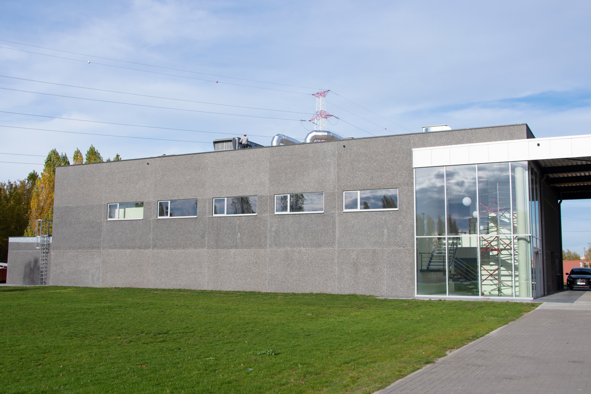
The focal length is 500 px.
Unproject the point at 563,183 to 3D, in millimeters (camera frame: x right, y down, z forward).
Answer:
(14997, -735, 28025)

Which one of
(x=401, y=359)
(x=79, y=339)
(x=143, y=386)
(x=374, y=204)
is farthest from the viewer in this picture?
(x=374, y=204)

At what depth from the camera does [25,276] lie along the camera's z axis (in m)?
31.8

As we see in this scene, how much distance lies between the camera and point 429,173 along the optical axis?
21269 millimetres

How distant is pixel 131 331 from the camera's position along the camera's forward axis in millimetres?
11304

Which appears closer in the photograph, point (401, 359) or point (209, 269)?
point (401, 359)

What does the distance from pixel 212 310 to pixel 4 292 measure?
14.2m

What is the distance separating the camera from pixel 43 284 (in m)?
30.5

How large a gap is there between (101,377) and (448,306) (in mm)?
12870

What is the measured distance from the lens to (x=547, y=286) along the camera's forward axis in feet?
79.6

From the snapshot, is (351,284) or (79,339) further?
(351,284)

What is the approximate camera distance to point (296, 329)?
38.9 feet

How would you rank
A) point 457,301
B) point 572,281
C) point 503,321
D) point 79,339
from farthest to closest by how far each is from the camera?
point 572,281 → point 457,301 → point 503,321 → point 79,339

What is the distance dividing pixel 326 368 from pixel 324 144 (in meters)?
16.8

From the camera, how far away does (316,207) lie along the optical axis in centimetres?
2351

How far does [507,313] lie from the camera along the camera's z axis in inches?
596

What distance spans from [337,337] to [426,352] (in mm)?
2333

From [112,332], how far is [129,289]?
1542 cm

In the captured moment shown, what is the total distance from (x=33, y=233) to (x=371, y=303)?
48758mm

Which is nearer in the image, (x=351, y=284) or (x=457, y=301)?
(x=457, y=301)

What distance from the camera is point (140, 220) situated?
27.6 m

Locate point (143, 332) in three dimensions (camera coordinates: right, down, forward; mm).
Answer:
(-3385, 3021, 11215)

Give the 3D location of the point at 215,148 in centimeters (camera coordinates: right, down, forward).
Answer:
(-478, -288, 2996)
